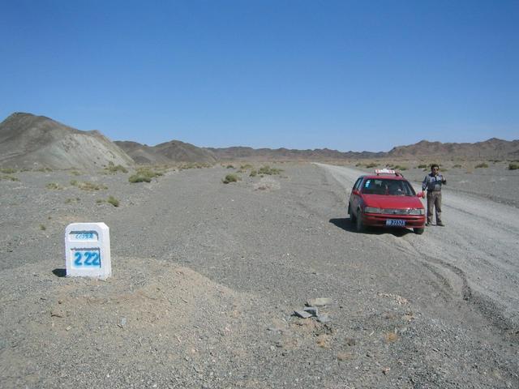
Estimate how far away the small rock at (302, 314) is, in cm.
627.3
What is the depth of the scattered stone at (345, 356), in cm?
506.2
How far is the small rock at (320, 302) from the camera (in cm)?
685.2
